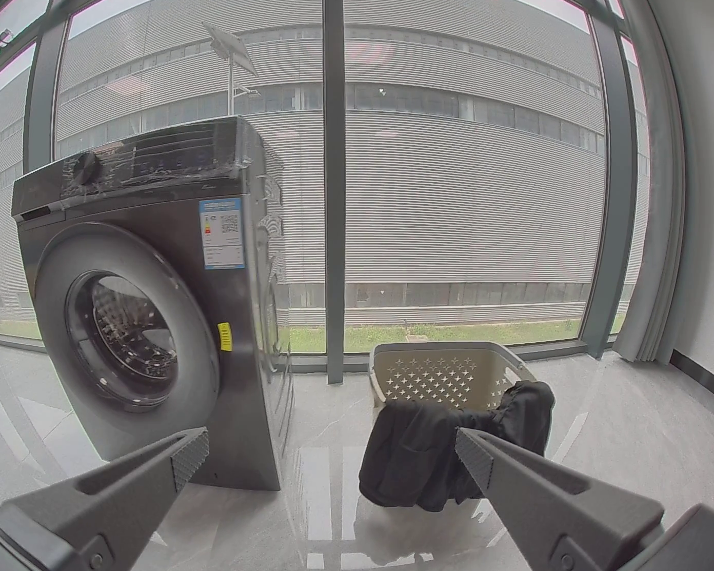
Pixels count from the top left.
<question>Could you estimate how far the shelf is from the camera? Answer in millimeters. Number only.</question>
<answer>Not in frame</answer>
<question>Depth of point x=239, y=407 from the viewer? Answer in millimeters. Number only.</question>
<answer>457</answer>
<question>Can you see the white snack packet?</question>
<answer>No</answer>
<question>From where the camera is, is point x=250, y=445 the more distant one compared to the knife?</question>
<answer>Not in the image</answer>
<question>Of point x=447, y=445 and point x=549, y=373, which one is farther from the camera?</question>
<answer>point x=549, y=373</answer>
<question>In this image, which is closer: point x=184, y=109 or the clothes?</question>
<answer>clothes</answer>
